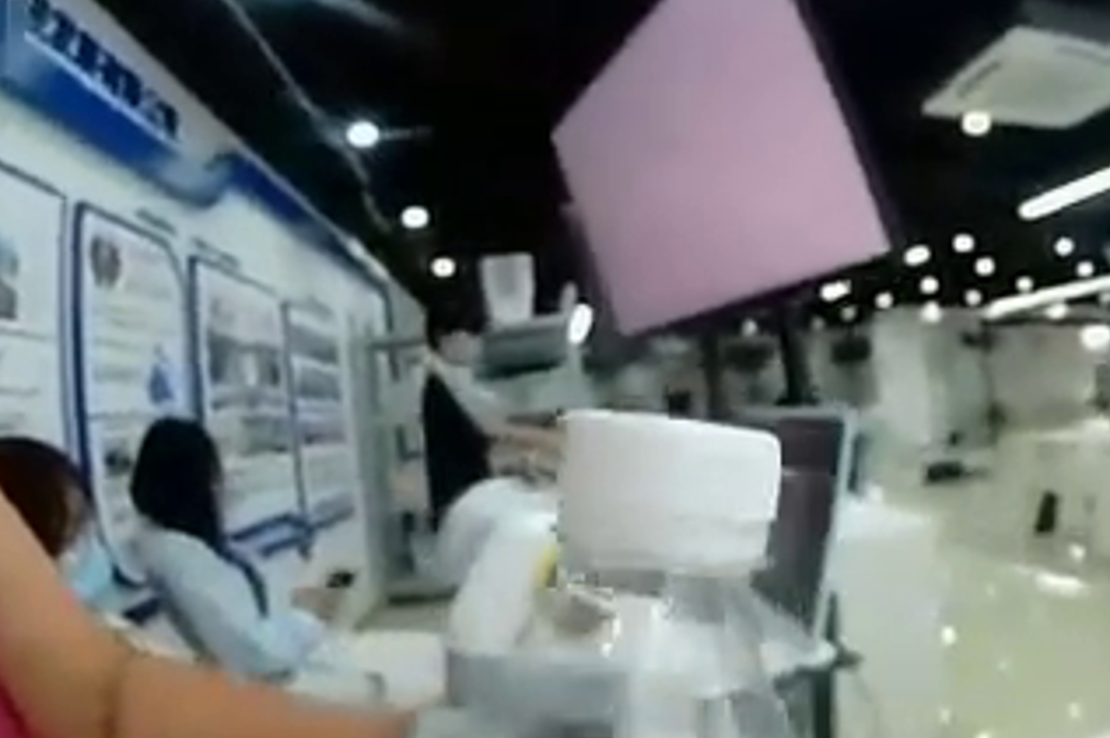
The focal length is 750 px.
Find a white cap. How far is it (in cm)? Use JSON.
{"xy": [656, 491], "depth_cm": 10.0}
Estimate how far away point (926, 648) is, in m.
2.070
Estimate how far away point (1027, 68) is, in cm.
249.5
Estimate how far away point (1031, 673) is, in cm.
262.8
